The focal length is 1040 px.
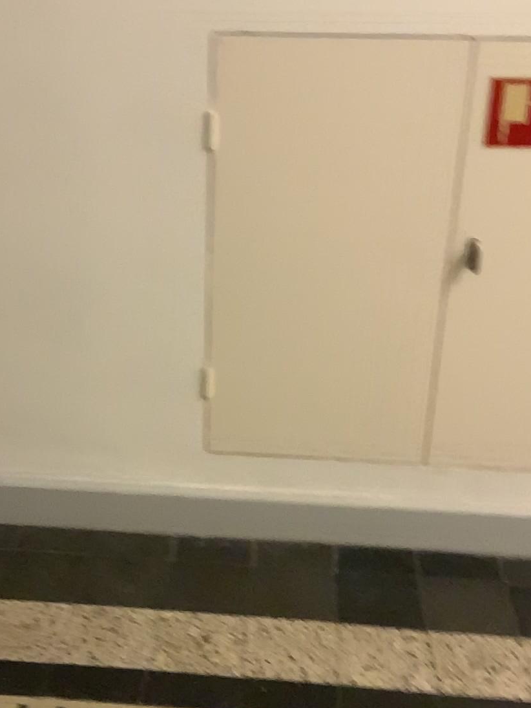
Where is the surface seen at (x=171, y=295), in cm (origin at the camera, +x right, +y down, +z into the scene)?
(-22, -14, 243)

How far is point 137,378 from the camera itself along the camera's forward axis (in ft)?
8.23

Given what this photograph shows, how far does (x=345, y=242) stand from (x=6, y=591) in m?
1.12

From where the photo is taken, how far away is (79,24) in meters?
2.20

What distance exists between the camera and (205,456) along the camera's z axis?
2.57 metres

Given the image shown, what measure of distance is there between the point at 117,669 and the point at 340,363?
33.8 inches

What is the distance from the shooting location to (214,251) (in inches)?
93.4

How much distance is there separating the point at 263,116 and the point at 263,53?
5.1 inches

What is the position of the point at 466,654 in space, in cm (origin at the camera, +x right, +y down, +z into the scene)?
(44, 65, 227)

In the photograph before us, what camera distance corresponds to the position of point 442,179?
2.27 m

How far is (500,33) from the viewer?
2.15 metres

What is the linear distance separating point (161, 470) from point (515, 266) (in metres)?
0.98

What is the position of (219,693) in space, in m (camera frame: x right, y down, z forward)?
(-0.09, 0.70, 2.10)

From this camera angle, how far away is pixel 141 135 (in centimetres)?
229

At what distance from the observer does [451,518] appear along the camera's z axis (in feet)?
8.39

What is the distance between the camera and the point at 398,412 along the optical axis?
97.7 inches
